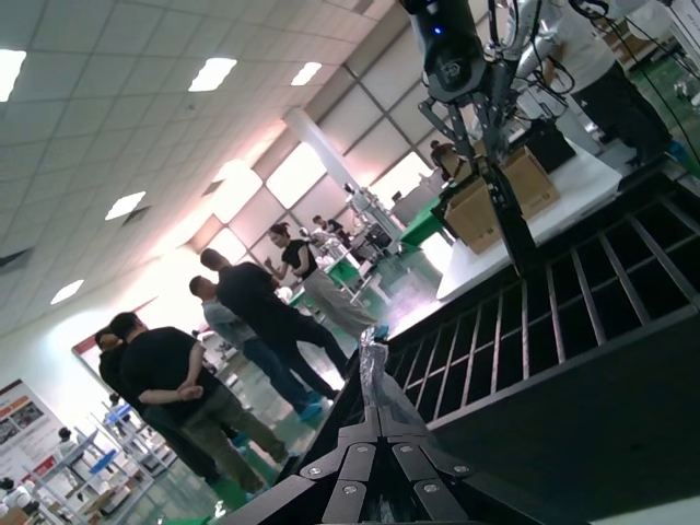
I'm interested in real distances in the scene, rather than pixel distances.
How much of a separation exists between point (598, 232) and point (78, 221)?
6.285 metres

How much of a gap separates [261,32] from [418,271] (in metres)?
3.328

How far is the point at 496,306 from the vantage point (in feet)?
2.027

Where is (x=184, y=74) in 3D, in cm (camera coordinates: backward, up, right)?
(-460.1, 200.7, -177.0)

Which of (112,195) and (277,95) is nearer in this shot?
(112,195)

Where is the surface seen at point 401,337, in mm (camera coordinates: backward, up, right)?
(-741, -132, 93)

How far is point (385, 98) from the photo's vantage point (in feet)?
23.053

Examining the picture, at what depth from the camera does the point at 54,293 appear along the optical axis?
21.956ft

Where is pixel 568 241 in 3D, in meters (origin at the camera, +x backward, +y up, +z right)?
(-0.586, 0.027, 0.302)

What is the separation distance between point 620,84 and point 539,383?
2.540m

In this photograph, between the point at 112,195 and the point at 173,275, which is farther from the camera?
the point at 173,275

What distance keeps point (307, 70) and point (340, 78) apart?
794 mm

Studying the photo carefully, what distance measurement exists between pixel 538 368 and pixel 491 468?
0.363ft

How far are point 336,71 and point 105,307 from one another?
5.519m

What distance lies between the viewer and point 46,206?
4773 mm

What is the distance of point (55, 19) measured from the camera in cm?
303.3

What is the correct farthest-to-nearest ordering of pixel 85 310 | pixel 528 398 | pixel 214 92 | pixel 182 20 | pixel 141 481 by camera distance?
1. pixel 85 310
2. pixel 141 481
3. pixel 214 92
4. pixel 182 20
5. pixel 528 398

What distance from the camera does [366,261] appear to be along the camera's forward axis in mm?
6900

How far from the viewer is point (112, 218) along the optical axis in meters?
6.124

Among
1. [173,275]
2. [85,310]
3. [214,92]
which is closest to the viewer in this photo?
[214,92]

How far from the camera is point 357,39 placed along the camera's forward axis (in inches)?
269.41

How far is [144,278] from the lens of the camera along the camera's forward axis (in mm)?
7544

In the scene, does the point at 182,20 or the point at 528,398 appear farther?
the point at 182,20
